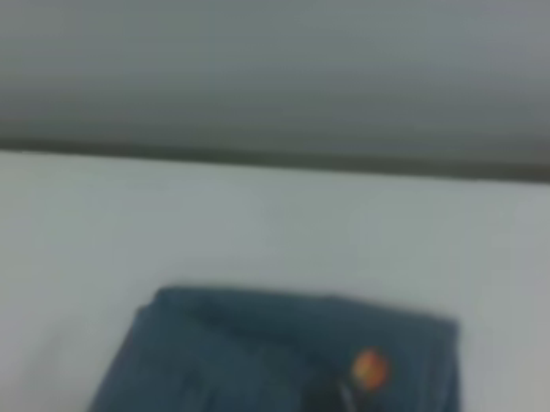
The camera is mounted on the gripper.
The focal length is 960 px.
Q: What distance separates the spot at pixel (143, 362) from the camera?
A: 70.9 centimetres.
Q: Where along the depth axis is the spot at pixel (234, 332), counting from the camera?
A: 70.4 centimetres.
Q: How far from the camera would you say the spot at pixel (485, 305) is?
A: 68.5 centimetres.
Q: Find the distance between the spot at pixel (5, 254) and the camera.
A: 81.1 centimetres.
Q: Distance of the spot at pixel (441, 182) from the lens?
A: 74.3 centimetres.
Q: Tell me the distance from the viewpoint to the spot at pixel (116, 63).
A: 79.5 centimetres.
